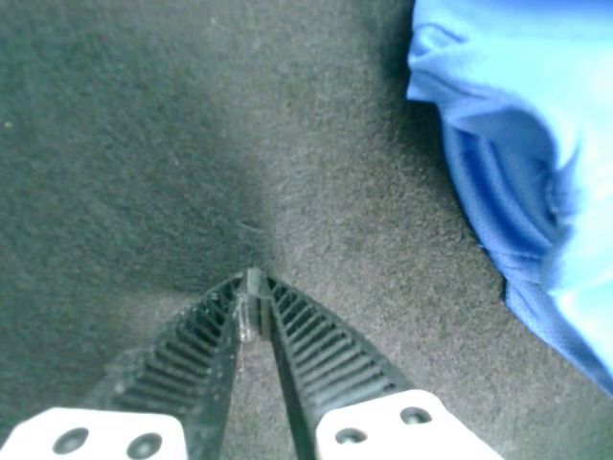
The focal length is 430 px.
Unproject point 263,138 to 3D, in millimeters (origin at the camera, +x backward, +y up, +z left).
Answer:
(-156, 33, 15)

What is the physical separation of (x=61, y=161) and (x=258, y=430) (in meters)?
0.124

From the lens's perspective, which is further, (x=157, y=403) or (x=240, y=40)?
(x=240, y=40)

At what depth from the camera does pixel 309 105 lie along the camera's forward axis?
0.515 ft

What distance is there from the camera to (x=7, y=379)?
156mm

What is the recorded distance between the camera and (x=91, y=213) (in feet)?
0.504

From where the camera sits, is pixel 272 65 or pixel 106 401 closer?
pixel 106 401

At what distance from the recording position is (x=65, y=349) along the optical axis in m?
0.157

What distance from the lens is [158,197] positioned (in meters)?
0.155

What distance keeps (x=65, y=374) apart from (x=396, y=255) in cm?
13.0

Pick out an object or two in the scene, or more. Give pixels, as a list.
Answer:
- blue shirt (517,144)

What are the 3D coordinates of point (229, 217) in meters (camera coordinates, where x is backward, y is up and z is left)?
(-0.158, 0.005, 0.028)

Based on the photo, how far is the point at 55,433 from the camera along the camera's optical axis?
0.071m

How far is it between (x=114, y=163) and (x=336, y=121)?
0.080m

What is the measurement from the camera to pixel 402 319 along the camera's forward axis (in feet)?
0.561

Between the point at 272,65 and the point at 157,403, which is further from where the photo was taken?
the point at 272,65

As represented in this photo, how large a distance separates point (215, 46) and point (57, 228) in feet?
0.278

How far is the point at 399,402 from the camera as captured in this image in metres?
0.081
